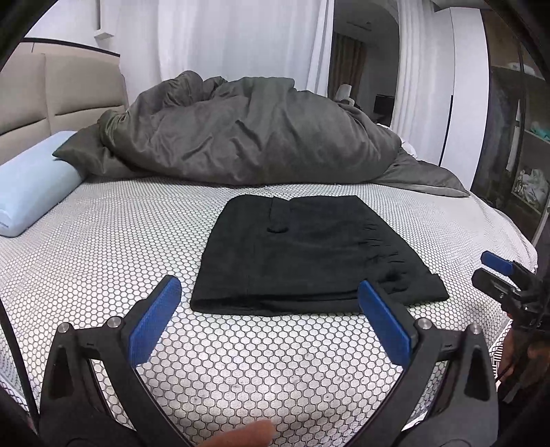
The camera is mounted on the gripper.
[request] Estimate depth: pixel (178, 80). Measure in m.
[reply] In camera coordinates, pixel (178, 80) has a depth of 0.680 m.
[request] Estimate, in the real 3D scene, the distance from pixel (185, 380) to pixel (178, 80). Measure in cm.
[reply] The straight-line distance between pixel (185, 380) and pixel (178, 80) is 96.0 cm.
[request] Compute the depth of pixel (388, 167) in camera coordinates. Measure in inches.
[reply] Pixel (388, 167) is at a depth of 30.0 in.
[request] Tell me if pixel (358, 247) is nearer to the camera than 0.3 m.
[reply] no
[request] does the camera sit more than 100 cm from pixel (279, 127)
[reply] no
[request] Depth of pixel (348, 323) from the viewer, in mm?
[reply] Pixel (348, 323) is at a depth of 264 mm.
